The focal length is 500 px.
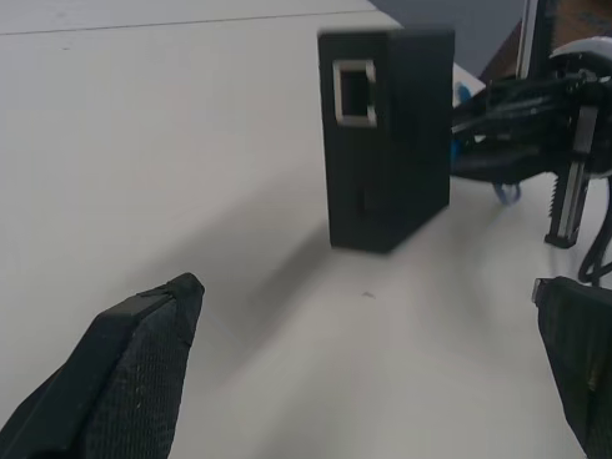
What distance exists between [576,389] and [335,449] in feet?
0.313

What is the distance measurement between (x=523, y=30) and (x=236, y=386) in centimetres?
18.0

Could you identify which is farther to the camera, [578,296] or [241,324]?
[241,324]

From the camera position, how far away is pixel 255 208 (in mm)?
228

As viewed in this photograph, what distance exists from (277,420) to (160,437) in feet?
0.283

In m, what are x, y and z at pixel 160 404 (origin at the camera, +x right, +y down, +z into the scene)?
(-0.023, 0.028, 0.078)

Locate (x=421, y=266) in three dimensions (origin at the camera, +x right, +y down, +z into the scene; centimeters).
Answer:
(6.0, 1.9, 25.1)

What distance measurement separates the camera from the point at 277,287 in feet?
0.655

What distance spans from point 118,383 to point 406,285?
18.6cm

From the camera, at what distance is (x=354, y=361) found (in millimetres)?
189

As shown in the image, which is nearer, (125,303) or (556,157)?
(125,303)

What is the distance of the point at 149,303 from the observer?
0.271ft

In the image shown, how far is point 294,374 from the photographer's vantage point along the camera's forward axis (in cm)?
17.2

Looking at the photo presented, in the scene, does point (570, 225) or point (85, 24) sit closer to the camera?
point (570, 225)

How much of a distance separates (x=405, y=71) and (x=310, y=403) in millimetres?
111

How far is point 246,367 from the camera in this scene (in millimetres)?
166

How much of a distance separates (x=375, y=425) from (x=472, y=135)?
0.109 meters

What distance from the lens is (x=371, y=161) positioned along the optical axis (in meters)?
0.127

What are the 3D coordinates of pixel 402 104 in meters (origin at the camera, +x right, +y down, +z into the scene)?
(0.025, -0.032, 0.125)

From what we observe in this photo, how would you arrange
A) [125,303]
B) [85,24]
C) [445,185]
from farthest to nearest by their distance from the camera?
[85,24], [445,185], [125,303]

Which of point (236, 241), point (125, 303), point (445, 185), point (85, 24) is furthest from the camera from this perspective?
point (85, 24)

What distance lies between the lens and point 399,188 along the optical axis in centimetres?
13.2

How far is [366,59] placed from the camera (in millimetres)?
119
